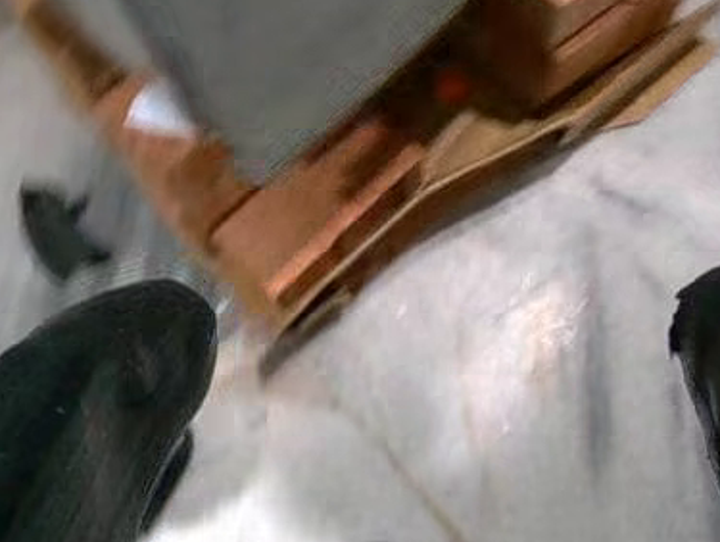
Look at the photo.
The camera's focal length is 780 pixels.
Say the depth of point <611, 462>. In this image, the depth of point <611, 462> is roughly 675 millimeters.
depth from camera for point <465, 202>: Point <465, 202> is at a depth of 770 millimeters.
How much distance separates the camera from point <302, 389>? Judging by eye, point <302, 389> is 719 millimeters from the camera.
